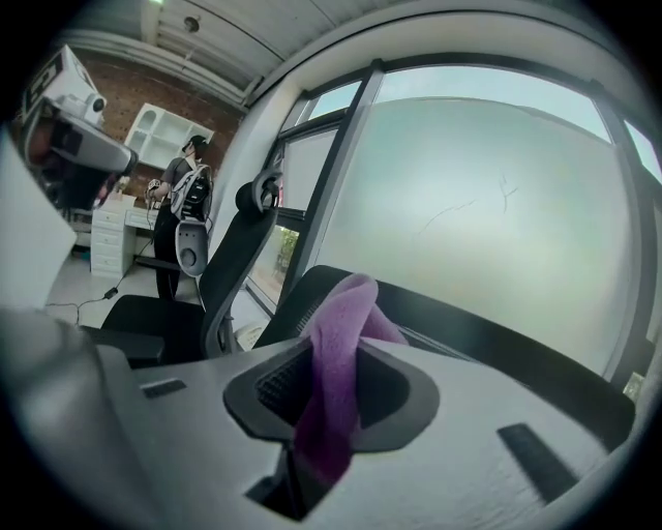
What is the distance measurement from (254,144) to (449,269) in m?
1.81

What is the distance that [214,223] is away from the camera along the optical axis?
120.8cm

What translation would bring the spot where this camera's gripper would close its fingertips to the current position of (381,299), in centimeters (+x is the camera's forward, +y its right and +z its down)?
(7.5, 6.4, -0.4)

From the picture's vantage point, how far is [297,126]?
1.17 m

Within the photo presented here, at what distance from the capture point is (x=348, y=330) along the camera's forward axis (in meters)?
0.09

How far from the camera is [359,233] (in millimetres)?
792

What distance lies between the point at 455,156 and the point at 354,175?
0.55 m

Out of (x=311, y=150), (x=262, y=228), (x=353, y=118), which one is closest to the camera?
(x=262, y=228)

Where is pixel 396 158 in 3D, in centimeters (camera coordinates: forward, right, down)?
(70.8, 33.0, -53.1)

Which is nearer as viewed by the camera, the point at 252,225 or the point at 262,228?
the point at 262,228

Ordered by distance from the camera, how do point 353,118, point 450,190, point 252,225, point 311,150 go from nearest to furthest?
point 252,225
point 450,190
point 353,118
point 311,150

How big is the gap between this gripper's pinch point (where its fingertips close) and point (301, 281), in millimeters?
146

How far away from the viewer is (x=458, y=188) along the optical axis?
0.53 metres

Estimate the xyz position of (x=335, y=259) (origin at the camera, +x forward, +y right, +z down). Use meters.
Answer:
(0.859, 0.008, -0.001)

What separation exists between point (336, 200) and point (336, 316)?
0.89 meters

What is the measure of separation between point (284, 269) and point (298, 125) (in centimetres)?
131.9

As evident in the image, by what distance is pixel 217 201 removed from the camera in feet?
4.25

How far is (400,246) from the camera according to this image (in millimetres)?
660

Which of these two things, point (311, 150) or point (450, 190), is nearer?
point (450, 190)

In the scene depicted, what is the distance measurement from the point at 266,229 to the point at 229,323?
1.396 ft

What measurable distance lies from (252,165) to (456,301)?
1826mm

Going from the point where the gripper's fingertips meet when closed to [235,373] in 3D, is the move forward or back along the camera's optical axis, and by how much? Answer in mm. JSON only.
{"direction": "back", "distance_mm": 56}

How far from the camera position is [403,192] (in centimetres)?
67.5

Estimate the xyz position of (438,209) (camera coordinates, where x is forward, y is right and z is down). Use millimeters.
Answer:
(578, 444, -213)

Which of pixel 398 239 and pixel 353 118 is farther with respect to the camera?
pixel 353 118

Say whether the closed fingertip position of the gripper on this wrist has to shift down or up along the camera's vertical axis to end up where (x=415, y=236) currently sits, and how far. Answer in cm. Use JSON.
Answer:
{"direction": "up", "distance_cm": 15.2}

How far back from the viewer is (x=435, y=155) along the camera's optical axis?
0.59 meters
